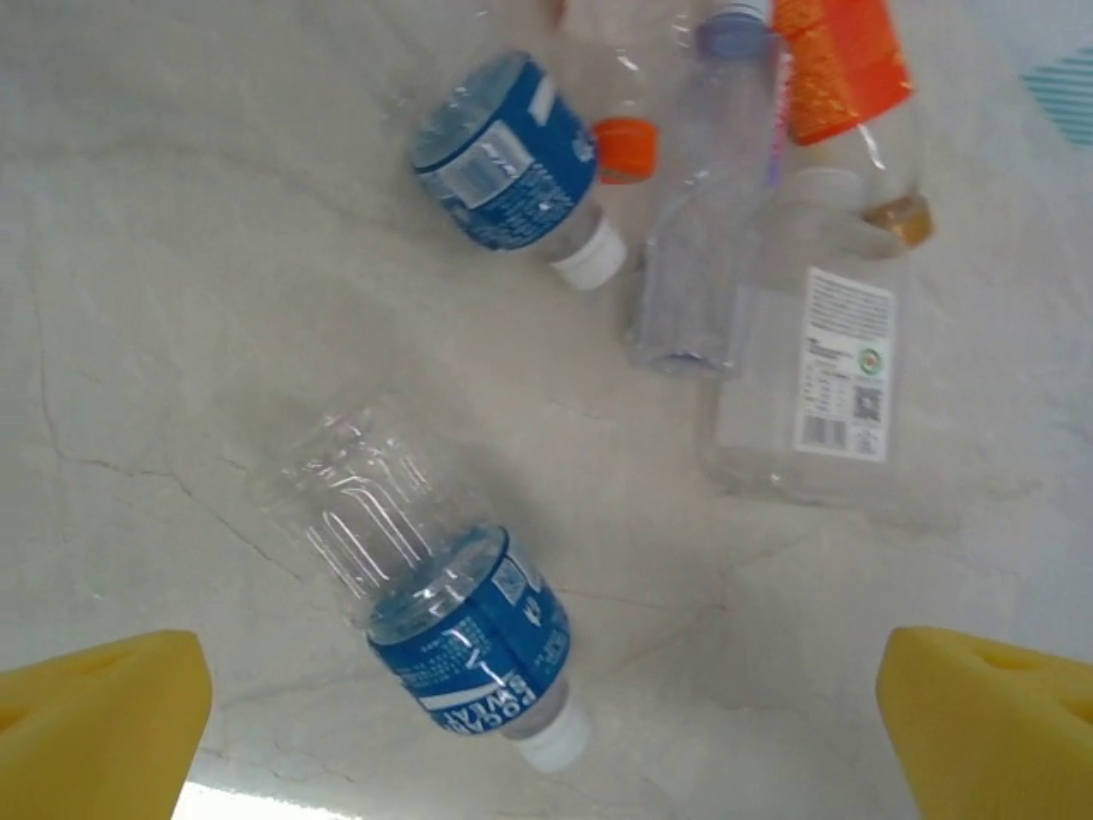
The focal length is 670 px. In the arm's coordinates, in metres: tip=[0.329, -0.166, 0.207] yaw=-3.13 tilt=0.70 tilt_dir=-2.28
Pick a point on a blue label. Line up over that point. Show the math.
Blue label: at (490, 658)
Spot straight below the gripper: (304, 526)
Error right in the image ~ 0.049 m
Error up in the image ~ -0.040 m
Image right, in the arm's axes = (cos(yaw), sin(yaw)) = (cos(-3.13), sin(-3.13)) = (-1.000, -0.012)
Image up, in the arm's axes = (-sin(yaw), cos(yaw)) = (0.012, -1.000)
Move = error right * image right + error up * image up = 0.049 * (-1.000, -0.012) + (-0.040) * (0.012, -1.000) = (-0.049, 0.039) m
New position = tip + move = (0.329, -0.166) + (-0.049, 0.039) = (0.280, -0.127) m
Distance to move = sqrt((-0.049)**2 + 0.039**2) = 0.063 m
Lined up to begin with (within 0.02 m)? 0.063 >= 0.02, so no
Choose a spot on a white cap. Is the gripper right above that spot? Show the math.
White cap: at (590, 269)
Spot straight below the gripper: (304, 526)
Error right in the image ~ 0.108 m
Error up in the image ~ 0.104 m
Image right, in the arm's axes = (cos(yaw), sin(yaw)) = (cos(-3.13), sin(-3.13)) = (-1.000, -0.012)
Image up, in the arm's axes = (-sin(yaw), cos(yaw)) = (0.012, -1.000)
Move = error right * image right + error up * image up = 0.108 * (-1.000, -0.012) + 0.104 * (0.012, -1.000) = (-0.107, -0.105) m
New position = tip + move = (0.329, -0.166) + (-0.107, -0.105) = (0.222, -0.271) m
Distance to move = sqrt((-0.107)**2 + (-0.105)**2) = 0.150 m
Lined up (within 0.02 m)? 0.150 >= 0.02, so no
